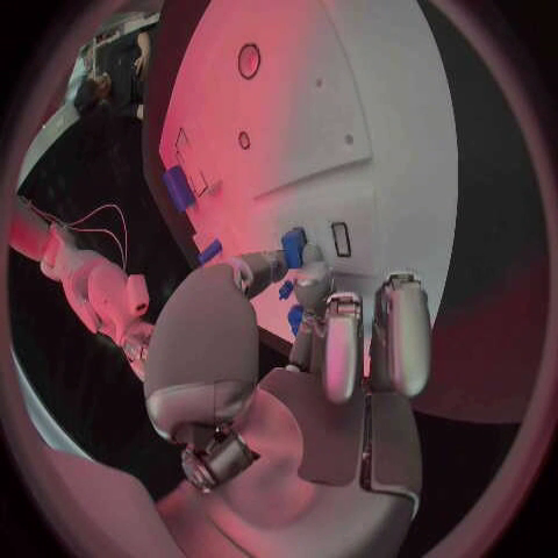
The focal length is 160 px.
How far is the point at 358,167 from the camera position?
3.09 inches

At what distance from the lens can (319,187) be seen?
100 millimetres

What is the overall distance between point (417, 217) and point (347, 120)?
0.061 m

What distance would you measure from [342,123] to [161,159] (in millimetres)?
367

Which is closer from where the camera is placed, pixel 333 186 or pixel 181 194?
pixel 333 186

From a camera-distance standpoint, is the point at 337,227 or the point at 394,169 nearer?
the point at 394,169

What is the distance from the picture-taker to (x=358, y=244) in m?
0.103

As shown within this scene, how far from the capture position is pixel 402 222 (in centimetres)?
7.7

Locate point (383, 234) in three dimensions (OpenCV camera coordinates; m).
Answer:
(0.067, -0.023, 0.089)

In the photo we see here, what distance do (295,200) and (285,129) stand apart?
4.4 cm

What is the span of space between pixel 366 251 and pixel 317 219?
4.1 centimetres

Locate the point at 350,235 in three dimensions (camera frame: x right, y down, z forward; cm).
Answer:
(4.9, -2.5, 10.3)

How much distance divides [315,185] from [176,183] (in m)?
0.213

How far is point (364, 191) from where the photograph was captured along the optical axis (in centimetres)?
8.3

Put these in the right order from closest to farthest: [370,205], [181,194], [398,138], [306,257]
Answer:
[398,138], [370,205], [306,257], [181,194]

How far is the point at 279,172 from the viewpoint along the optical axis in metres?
0.107

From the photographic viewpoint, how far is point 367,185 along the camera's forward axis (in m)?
0.080

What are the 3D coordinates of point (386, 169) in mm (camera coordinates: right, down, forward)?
(60, -49, 69)

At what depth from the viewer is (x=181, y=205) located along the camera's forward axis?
20.7 centimetres

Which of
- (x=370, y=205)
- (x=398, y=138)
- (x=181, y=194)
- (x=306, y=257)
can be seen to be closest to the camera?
(x=398, y=138)

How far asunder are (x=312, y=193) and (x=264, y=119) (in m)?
0.055

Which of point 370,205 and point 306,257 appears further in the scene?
point 306,257

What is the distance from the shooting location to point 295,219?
4.95 inches
